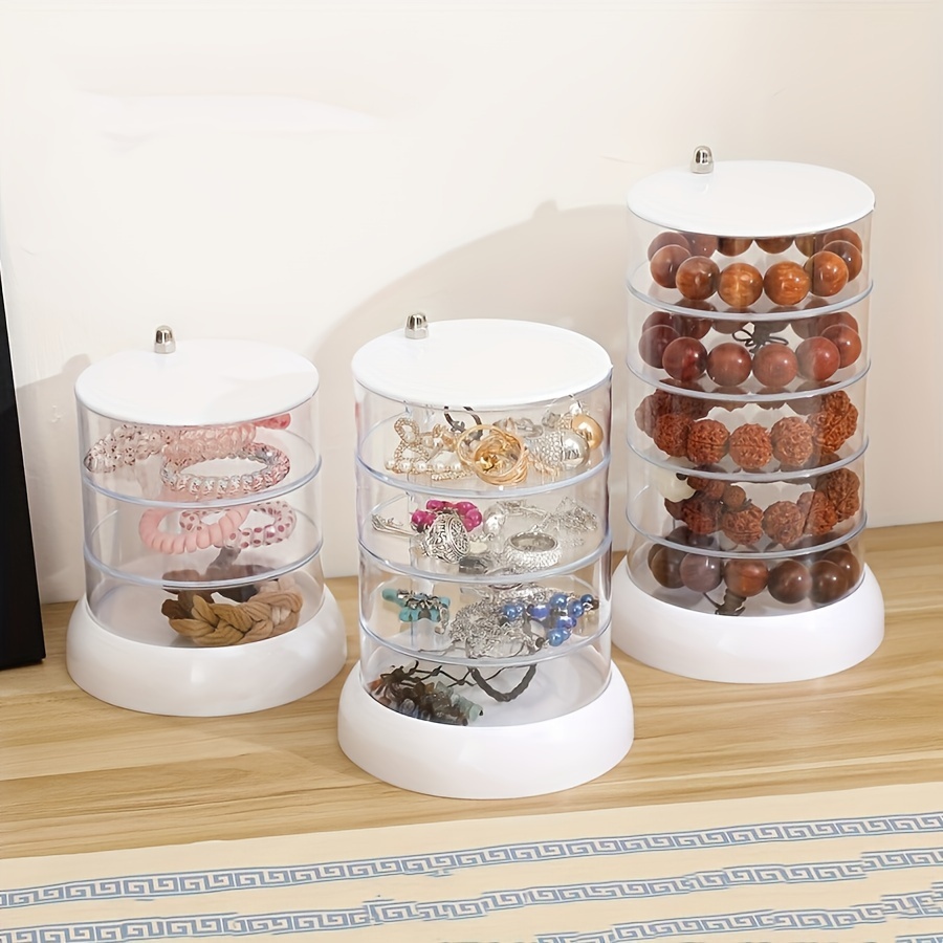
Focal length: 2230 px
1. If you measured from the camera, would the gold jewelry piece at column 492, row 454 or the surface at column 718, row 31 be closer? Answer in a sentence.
I'd say the gold jewelry piece at column 492, row 454.
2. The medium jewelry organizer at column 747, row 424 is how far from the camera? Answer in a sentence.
The camera is 88.5 centimeters from the medium jewelry organizer at column 747, row 424.
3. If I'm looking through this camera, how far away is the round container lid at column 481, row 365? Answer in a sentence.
The camera is 81.9 centimeters from the round container lid at column 481, row 365.
